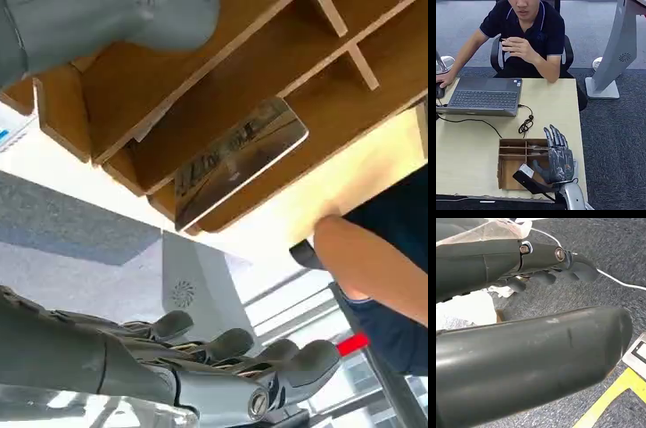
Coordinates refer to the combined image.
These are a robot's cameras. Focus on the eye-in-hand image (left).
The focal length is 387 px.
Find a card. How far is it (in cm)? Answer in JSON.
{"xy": [240, 159], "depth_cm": 13.4}
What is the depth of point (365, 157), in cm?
47.6
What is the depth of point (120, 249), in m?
2.06
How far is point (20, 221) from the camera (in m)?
1.57
